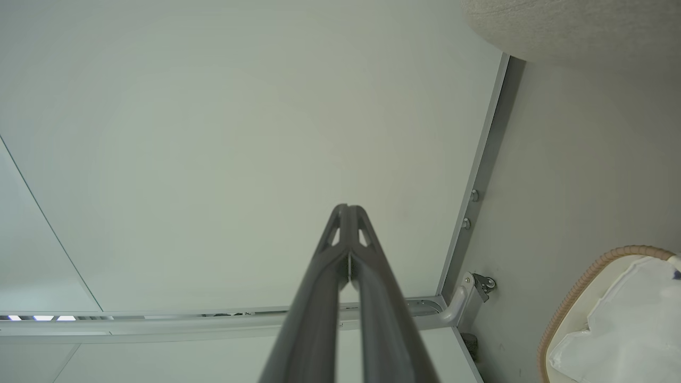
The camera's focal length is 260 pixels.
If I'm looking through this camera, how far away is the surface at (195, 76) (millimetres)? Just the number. 532
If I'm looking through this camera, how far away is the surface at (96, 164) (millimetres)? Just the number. 588
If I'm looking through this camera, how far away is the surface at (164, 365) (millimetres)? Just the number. 679
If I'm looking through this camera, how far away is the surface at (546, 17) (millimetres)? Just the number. 195
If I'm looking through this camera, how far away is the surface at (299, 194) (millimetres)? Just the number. 685
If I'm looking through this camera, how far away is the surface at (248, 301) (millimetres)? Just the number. 841
